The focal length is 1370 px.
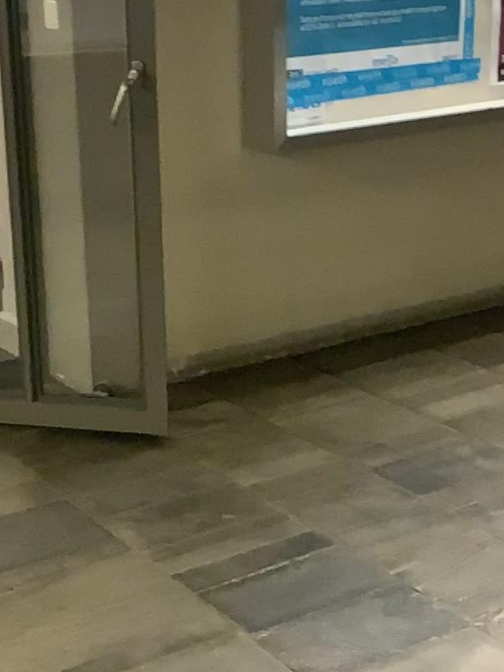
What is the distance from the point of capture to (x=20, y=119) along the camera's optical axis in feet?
13.9

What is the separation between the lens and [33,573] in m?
3.16

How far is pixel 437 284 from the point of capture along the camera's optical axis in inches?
196

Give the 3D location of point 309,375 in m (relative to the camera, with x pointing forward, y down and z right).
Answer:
(4.46, 0.13, 0.19)

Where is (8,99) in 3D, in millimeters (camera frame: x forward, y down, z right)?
(4193, -734, -757)

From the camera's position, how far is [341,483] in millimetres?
3643

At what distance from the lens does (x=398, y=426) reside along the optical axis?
4.02 m

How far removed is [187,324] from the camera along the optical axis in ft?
14.5

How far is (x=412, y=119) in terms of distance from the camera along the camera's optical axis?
467 cm

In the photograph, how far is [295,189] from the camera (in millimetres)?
4541

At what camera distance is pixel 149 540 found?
10.9 ft

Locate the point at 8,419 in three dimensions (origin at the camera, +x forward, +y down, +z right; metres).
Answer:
(3.97, 0.24, -0.71)
